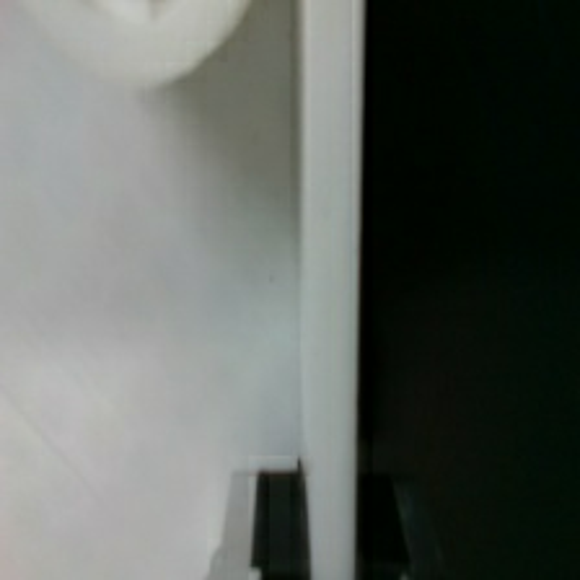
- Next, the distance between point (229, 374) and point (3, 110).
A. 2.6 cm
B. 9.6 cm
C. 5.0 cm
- C
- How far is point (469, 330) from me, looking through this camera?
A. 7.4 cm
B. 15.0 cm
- A
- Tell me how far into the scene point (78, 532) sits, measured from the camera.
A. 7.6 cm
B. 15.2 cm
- A
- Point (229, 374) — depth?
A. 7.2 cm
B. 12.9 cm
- A
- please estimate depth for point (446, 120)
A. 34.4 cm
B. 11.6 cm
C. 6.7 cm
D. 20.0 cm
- C
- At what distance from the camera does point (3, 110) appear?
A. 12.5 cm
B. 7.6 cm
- B
